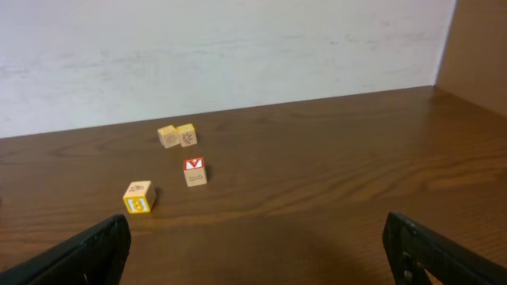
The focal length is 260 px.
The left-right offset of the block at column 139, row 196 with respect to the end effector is fifteen centimetres left.
